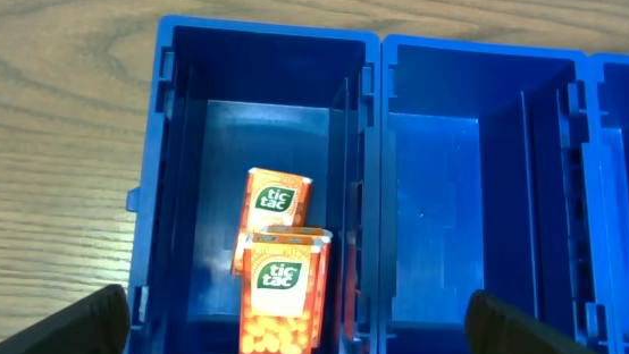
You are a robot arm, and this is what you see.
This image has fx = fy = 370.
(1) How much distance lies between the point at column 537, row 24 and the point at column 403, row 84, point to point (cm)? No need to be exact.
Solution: about 15 centimetres
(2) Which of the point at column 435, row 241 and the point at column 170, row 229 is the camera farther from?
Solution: the point at column 435, row 241
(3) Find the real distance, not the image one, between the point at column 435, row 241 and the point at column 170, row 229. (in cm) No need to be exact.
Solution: about 16 centimetres
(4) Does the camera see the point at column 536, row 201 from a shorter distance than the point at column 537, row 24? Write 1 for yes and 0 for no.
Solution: 1
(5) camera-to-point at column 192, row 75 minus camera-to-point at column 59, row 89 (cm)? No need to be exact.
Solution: about -4 centimetres
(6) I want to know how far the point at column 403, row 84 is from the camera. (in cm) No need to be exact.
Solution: about 21 centimetres
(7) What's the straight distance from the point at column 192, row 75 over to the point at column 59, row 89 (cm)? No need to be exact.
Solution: about 11 centimetres
